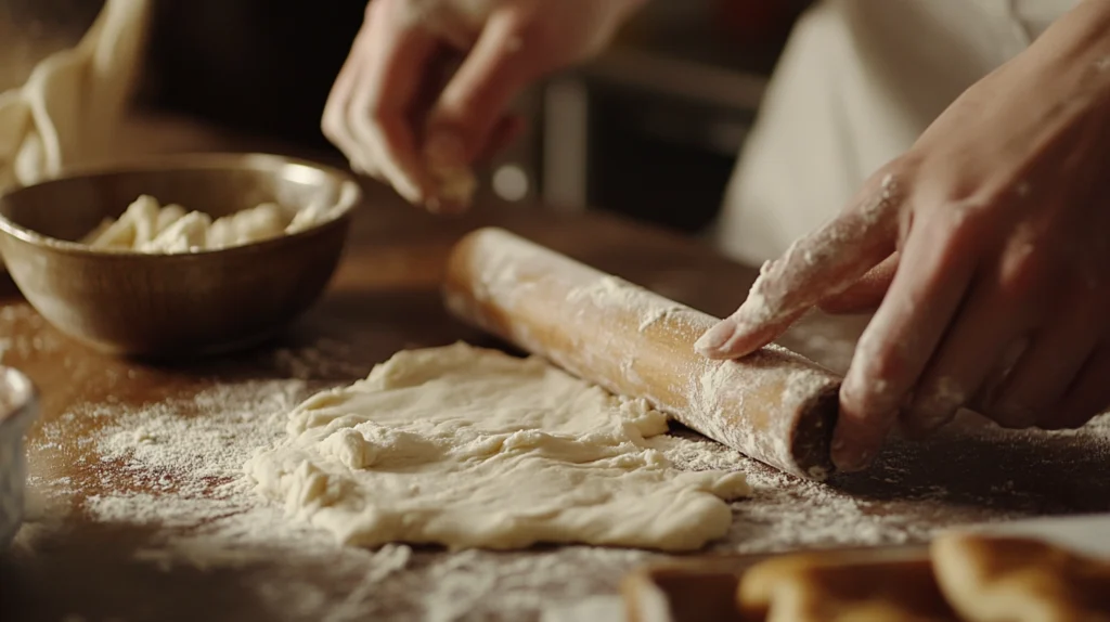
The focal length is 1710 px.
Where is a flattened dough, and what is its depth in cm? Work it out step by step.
Pixel: (490, 459)
Edge pixels: (259, 455), (747, 486)
Span in pixels = √((747 - 259)² + (486 - 455)²) = 489 px
Actual span ≈ 17.0 cm
Distance from the camera = focal length × actual span / span in pixels = 1710 × 17.0 / 489 = 59.4 cm
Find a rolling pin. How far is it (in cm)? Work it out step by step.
Pixel: (643, 348)
Edge pixels: (450, 258), (829, 438)
Span in pixels = √((829 - 450)² + (438 - 258)²) = 420 px
Actual span ≈ 16.0 cm
Distance from the camera = focal length × actual span / span in pixels = 1710 × 16.0 / 420 = 65.1 cm
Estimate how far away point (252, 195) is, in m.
0.802
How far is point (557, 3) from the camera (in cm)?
81.3
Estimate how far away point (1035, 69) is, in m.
0.583
